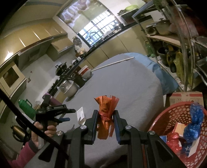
Prompt: Which is nearer to the camera, would you say: the knotted orange plastic bag seen at [105, 116] or point [66, 66]?
Response: the knotted orange plastic bag seen at [105, 116]

Prompt: Point [127, 84]: how much farther than point [110, 106]? A rough figure will do.
Response: approx. 208 millimetres

Prompt: Estimate the extra distance from the camera to point [155, 104] compared with point [115, 100]. A rough figure will do.
Response: approx. 85 millimetres

